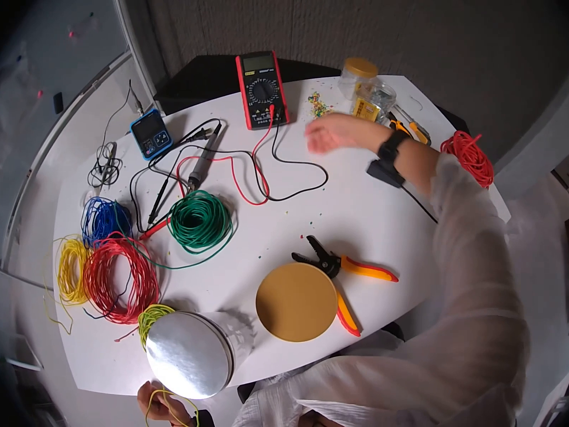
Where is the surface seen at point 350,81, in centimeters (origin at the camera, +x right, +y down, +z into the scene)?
(16.3, -33.5, 45.9)

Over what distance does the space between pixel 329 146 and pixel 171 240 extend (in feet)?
1.118

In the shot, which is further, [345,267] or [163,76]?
[163,76]

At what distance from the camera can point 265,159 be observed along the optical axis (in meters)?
0.405

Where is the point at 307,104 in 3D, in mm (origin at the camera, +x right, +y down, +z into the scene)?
(53, -263, 476)

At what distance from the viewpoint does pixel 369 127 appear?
329mm

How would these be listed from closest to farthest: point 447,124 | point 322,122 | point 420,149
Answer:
point 420,149
point 322,122
point 447,124

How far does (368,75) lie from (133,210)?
1.981 feet

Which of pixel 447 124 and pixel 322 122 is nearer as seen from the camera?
pixel 322 122

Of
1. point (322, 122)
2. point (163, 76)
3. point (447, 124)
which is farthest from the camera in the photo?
point (163, 76)

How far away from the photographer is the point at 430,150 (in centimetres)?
26.5

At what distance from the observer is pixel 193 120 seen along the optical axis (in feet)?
1.485

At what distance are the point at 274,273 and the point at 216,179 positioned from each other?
239 millimetres

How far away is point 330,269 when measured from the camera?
0.318m

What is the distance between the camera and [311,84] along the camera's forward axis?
0.514 meters

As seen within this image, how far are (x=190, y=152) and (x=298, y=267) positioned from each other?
33.3 centimetres

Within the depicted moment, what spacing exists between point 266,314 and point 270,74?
1.429ft

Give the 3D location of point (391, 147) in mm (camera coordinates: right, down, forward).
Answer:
(161, -99, 290)

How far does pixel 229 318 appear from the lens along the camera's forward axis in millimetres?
286

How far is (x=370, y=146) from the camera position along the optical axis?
339mm

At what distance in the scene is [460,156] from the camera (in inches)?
14.39

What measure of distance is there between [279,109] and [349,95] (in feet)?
0.701

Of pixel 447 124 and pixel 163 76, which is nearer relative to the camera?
pixel 447 124
